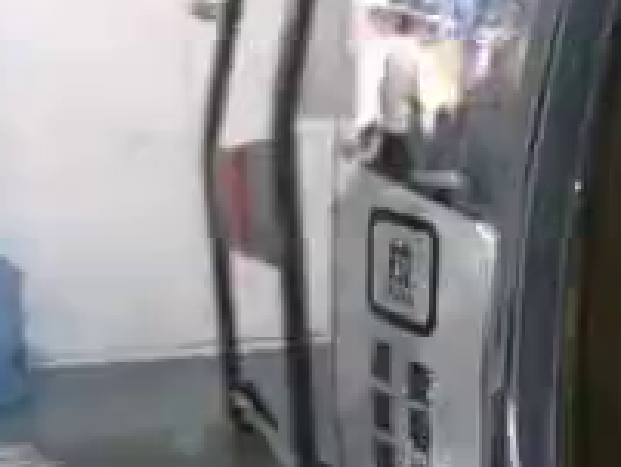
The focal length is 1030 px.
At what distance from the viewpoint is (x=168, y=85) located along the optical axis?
313.5cm

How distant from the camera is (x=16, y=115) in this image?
3098 millimetres

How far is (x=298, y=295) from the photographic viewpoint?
108.0 cm

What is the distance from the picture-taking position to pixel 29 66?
10.140 ft

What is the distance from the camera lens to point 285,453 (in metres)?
1.390

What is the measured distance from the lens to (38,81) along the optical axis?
3.096m

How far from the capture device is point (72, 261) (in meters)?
3.132
